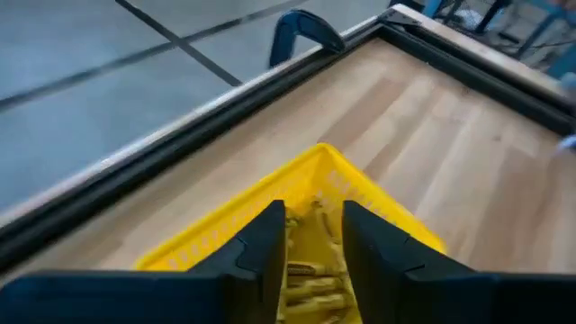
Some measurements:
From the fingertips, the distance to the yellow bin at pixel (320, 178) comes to 4.9 inches.
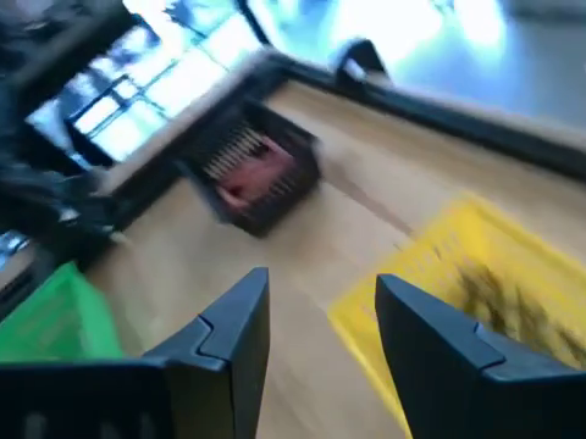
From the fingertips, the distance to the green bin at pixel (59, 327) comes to 17.2 inches.
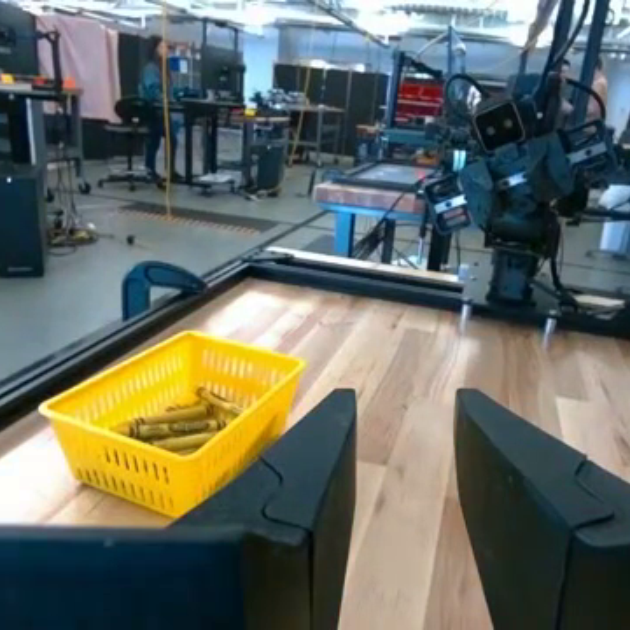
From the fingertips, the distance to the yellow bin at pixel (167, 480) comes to 10.1 inches.
